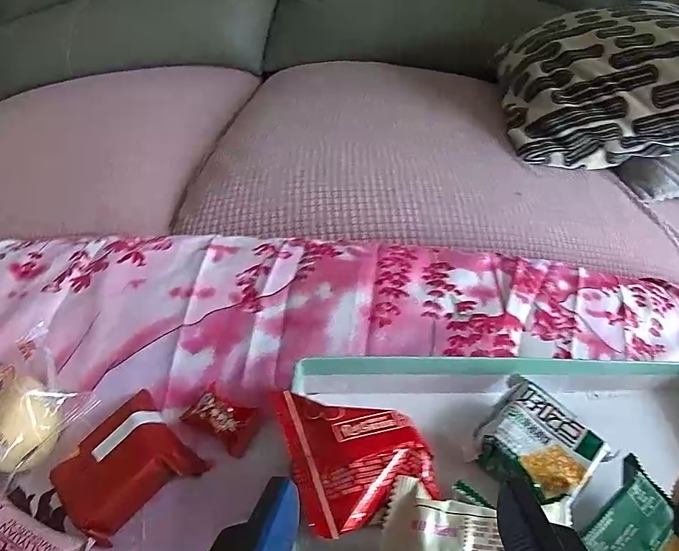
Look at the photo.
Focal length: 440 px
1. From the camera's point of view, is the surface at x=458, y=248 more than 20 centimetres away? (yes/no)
yes
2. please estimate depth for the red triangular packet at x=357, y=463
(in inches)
6.4 inches, roughly.
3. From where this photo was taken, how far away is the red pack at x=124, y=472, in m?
Roughly 0.178 metres.
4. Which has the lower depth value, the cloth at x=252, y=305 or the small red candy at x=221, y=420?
The small red candy is closer.
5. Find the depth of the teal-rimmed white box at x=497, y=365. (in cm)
The teal-rimmed white box at x=497, y=365 sits about 23.7 centimetres away.
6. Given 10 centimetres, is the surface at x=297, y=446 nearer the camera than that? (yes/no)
no
